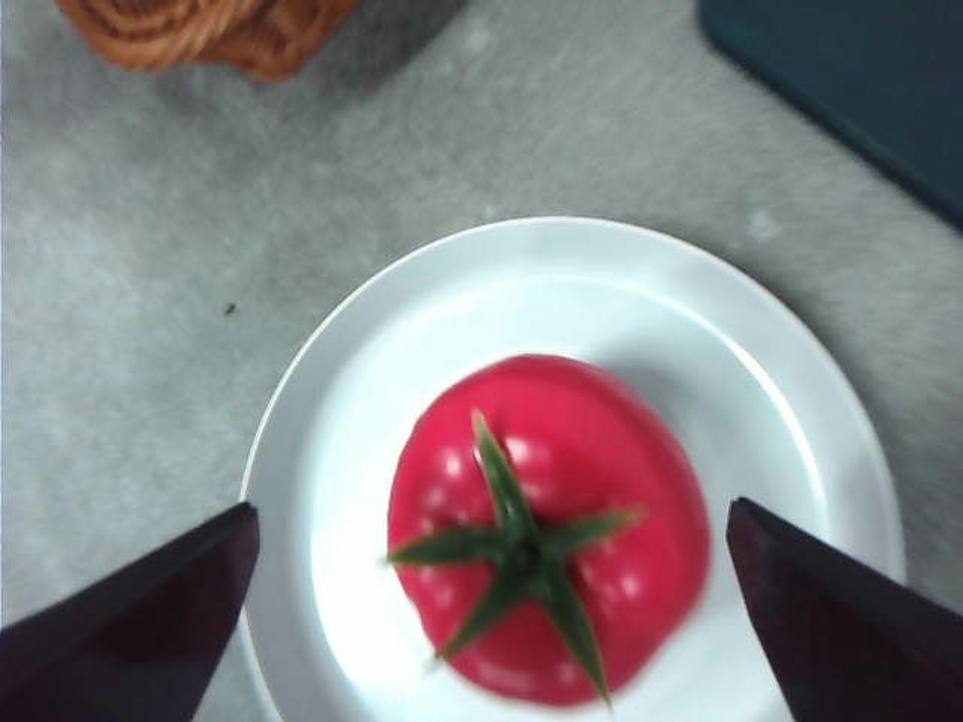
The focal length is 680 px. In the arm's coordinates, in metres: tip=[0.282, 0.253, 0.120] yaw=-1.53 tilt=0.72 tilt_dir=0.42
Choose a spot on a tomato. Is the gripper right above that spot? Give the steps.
Tomato: at (545, 527)
Where the gripper would land: (524, 526)
Offset right in the picture ≈ 0.003 m
Offset up in the picture ≈ 0.000 m
Picture right, in the arm's axes = (cos(yaw), sin(yaw)) = (cos(-1.53), sin(-1.53)) = (0.041, -0.999)
Picture up, in the arm's axes = (-sin(yaw), cos(yaw)) = (0.999, 0.041)
Move = offset right × picture right + offset up × picture up = 0.003 × (0.041, -0.999) + 0.000 × (0.999, 0.041) = (0.000, -0.003) m
New position = tip + move = (0.282, 0.253) + (0.000, -0.003) = (0.282, 0.250) m
Length of the move = √(0.000² + (-0.003)²) = 0.003 m
Lined up (within 0.02 m)? 0.003 < 0.02, so yes
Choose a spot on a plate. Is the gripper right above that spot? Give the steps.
Plate: at (497, 286)
Where the gripper would land: (524, 526)
Offset right in the picture ≈ -0.024 m
Offset up in the picture ≈ 0.078 m
Picture right, in the arm's axes = (cos(yaw), sin(yaw)) = (cos(-1.53), sin(-1.53)) = (0.041, -0.999)
Picture up, in the arm's axes = (-sin(yaw), cos(yaw)) = (0.999, 0.041)
Move = offset right × picture right + offset up × picture up = -0.024 × (0.041, -0.999) + 0.078 × (0.999, 0.041) = (0.077, 0.027) m
New position = tip + move = (0.282, 0.253) + (0.077, 0.027) = (0.359, 0.280) m
Length of the move = √(0.077² + 0.027²) = 0.082 m
Lined up (within 0.02 m)? 0.082 ≥ 0.02, so no
